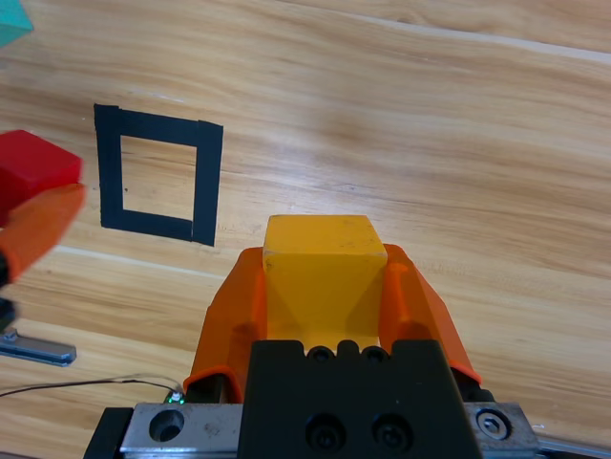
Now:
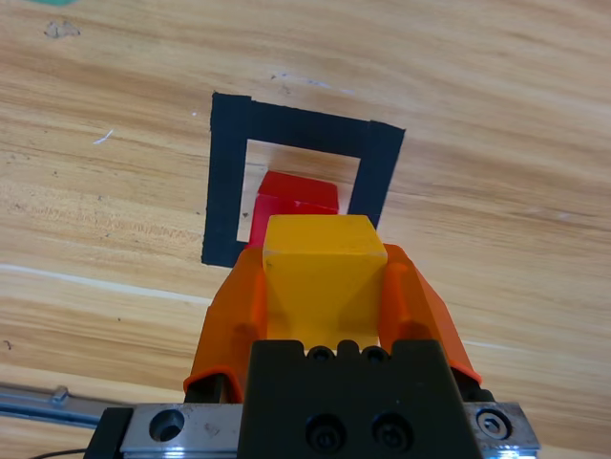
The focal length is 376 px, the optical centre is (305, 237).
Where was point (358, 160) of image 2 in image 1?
[195, 148]
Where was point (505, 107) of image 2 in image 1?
[288, 108]
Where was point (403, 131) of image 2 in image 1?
[222, 127]
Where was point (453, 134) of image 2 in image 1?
[257, 128]
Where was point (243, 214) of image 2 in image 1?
[125, 189]
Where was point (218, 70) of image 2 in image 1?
[95, 89]
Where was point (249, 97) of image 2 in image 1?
[117, 106]
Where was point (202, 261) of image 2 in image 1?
[102, 225]
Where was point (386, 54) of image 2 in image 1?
[200, 75]
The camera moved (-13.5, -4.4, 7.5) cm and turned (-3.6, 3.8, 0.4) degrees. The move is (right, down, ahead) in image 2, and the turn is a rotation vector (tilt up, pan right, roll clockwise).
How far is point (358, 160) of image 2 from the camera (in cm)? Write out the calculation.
Same point in image 1: (195, 148)
Lens distortion: small
Corrected for the turn = (195, 148) rotated by (3.6, -3.8, -0.4) degrees = (164, 121)
Disparity in x = 164 - 358 = -194 px
Pixels from centre = 164 - 305 = -141 px
Depth = (focal length * move right - pixels from centre * move ahead) / disparity = (376 * (-13.5) - (-141) * 7.5) / (-194) = (-5076 - (-1057.5)) / (-194) = -4018.5 / (-194) = 20.7 cm
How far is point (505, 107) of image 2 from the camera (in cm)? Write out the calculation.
Same point in image 1: (288, 108)
Lens distortion: small
Corrected for the turn = (288, 108) rotated by (3.6, -3.8, -0.4) degrees = (261, 80)
Disparity in x = 261 - 505 = -244 px
Pixels from centre = 261 - 305 = -44 px
Depth = (focal length * move right - pixels from centre * move ahead) / disparity = (376 * (-13.5) - (-44) * 7.5) / (-244) = (-5076 - (-330)) / (-244) = -4746 / (-244) = 19.5 cm
